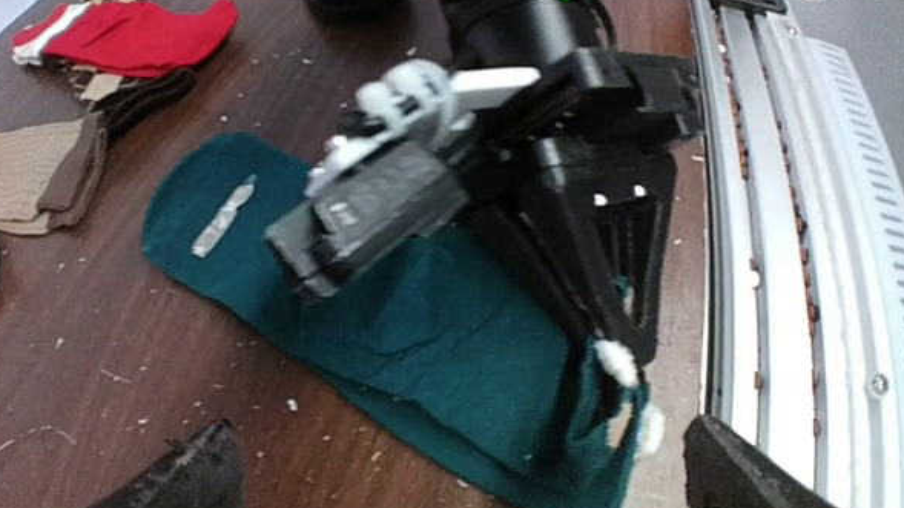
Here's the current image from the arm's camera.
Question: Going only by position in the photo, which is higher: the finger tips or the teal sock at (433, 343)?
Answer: the teal sock at (433, 343)

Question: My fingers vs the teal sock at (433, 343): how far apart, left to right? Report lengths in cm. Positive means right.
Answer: -1.2

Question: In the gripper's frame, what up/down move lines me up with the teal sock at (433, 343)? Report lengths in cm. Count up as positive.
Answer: -4.7

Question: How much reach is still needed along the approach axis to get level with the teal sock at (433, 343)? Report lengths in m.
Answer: 0.087

